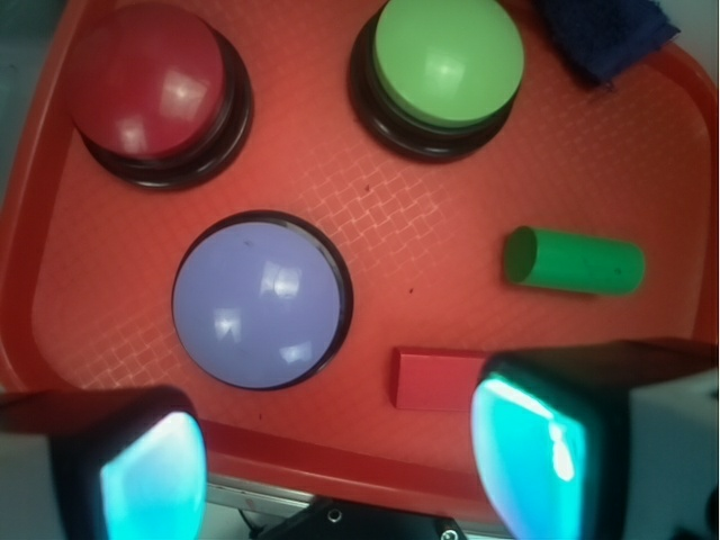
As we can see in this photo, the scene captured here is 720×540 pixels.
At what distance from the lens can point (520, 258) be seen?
7.01 inches

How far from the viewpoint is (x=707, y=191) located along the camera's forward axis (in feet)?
0.687

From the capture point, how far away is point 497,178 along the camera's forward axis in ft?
0.636

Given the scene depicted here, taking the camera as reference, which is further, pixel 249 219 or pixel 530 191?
pixel 530 191

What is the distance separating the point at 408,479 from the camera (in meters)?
0.185

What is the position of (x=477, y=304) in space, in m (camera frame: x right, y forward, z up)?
(0.071, 0.194, -0.015)

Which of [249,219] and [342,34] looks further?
[342,34]

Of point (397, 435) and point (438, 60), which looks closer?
point (438, 60)

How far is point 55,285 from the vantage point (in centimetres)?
17.7

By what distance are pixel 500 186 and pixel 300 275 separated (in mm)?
119

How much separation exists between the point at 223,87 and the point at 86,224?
0.097m

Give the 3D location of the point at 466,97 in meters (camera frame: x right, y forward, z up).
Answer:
(0.054, 0.159, 0.078)

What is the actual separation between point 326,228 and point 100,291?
0.383 ft

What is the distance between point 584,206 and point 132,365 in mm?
254

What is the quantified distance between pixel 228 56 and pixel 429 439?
211mm

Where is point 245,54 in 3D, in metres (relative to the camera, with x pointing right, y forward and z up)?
(-0.049, 0.183, 0.112)

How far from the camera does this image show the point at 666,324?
20.6cm

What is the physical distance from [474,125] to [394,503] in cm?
18.5

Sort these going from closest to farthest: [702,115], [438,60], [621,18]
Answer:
[438,60], [621,18], [702,115]

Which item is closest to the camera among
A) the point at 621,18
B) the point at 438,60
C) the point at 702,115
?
the point at 438,60

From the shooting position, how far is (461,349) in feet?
0.634

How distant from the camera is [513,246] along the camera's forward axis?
18.5 cm

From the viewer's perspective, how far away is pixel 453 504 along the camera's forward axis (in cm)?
18.1
